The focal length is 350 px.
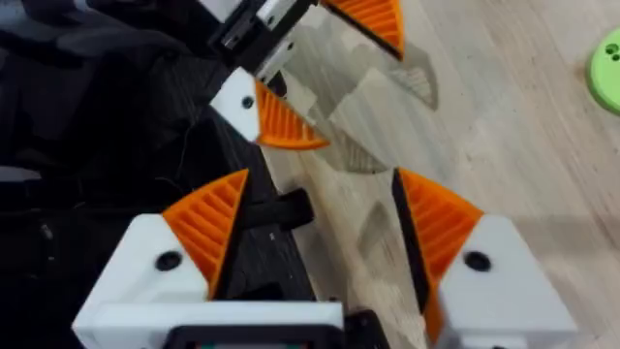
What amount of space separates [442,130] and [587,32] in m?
0.164

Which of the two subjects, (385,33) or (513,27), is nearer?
(385,33)

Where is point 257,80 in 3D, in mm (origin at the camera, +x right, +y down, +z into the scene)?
(-45, -71, 282)

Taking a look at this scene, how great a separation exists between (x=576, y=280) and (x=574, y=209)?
0.222ft

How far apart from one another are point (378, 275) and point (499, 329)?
0.340m

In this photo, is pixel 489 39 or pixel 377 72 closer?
pixel 489 39

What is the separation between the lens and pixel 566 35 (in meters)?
0.357

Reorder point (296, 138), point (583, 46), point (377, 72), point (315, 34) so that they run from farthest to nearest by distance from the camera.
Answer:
point (315, 34)
point (377, 72)
point (583, 46)
point (296, 138)

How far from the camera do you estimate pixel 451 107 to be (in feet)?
1.306

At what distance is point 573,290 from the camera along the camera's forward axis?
340mm

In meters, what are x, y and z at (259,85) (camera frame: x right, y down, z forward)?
(-0.043, -0.066, 0.281)

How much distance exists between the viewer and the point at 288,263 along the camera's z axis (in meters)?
1.371

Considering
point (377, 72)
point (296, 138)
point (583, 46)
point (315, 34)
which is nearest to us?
point (296, 138)

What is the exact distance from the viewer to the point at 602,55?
1.075 ft

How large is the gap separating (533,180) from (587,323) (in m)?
0.141

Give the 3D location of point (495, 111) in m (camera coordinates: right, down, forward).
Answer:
(0.194, -0.062, 0.379)

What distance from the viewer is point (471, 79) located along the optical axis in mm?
391

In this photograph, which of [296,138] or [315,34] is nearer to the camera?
[296,138]

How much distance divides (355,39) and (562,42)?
0.224m

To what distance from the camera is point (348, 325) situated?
41.2 centimetres

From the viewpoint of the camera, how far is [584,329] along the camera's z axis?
0.335m

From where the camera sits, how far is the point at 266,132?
10.78 inches

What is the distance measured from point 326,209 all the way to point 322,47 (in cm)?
21.6
